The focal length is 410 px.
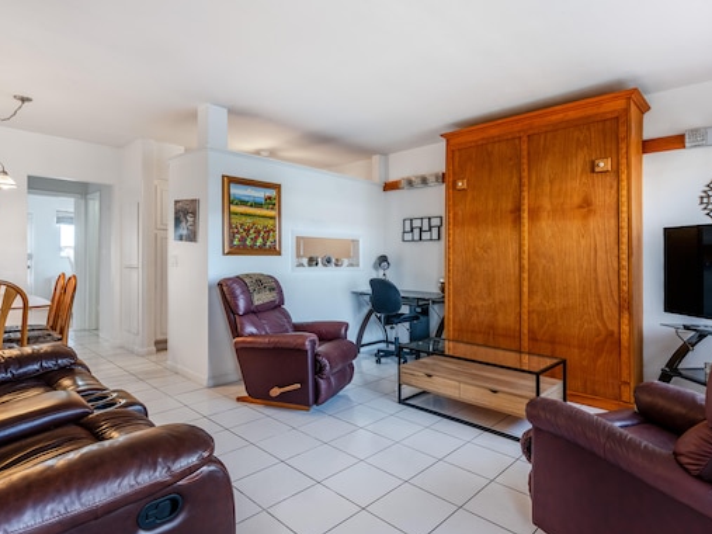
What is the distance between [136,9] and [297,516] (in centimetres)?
284

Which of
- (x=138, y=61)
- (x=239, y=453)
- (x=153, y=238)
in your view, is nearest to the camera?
(x=239, y=453)

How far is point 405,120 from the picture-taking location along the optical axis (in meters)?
4.28

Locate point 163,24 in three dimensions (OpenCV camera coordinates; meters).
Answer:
(-1.16, -1.46, 2.57)

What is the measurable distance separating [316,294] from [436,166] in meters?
2.18

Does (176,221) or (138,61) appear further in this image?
(176,221)

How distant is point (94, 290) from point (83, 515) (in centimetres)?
686

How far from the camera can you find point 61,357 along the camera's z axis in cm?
240

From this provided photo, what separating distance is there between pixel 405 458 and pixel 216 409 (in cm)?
163

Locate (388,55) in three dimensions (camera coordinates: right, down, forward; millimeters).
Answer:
(233, -1489, 2934)

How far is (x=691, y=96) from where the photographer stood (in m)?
3.27

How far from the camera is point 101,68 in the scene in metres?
3.17

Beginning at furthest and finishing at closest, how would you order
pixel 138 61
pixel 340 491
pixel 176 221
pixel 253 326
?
pixel 176 221
pixel 253 326
pixel 138 61
pixel 340 491

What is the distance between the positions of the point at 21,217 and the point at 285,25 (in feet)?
13.4

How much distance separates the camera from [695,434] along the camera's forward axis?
1.17 metres

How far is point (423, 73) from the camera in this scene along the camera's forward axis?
3.22 metres

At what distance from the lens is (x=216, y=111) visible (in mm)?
3895

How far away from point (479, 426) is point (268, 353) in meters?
1.67

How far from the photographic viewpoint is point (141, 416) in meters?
1.85

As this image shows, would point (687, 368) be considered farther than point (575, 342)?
No

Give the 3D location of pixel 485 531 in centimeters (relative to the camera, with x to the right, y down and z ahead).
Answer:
(57, 116, 175)

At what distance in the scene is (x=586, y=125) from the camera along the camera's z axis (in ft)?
11.1

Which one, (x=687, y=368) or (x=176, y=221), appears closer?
(x=687, y=368)
